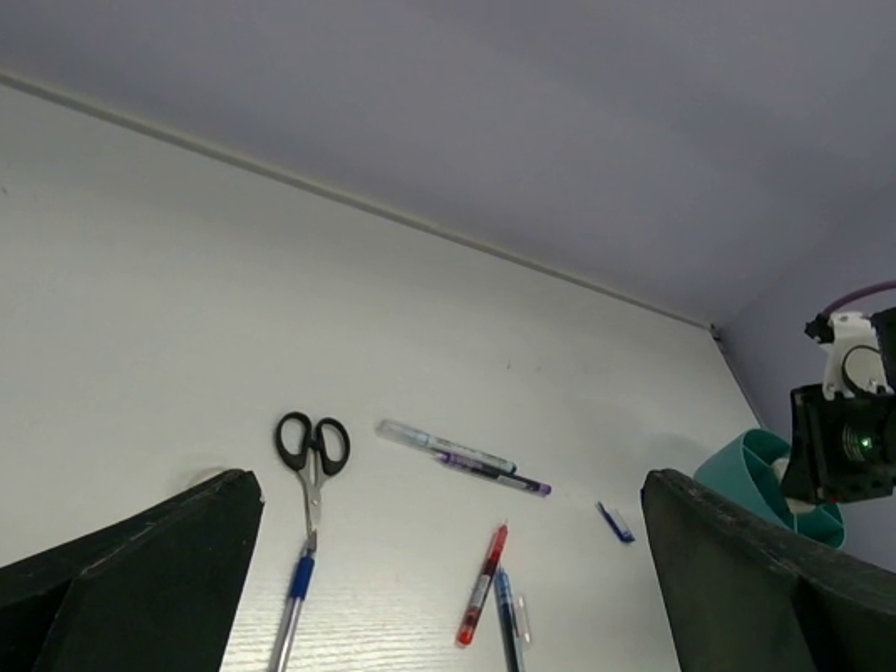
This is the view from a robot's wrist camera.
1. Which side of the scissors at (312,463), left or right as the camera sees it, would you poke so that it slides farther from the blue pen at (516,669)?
right
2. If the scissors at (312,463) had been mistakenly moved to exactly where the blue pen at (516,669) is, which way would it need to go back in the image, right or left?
left
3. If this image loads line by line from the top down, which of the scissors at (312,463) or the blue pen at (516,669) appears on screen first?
the scissors
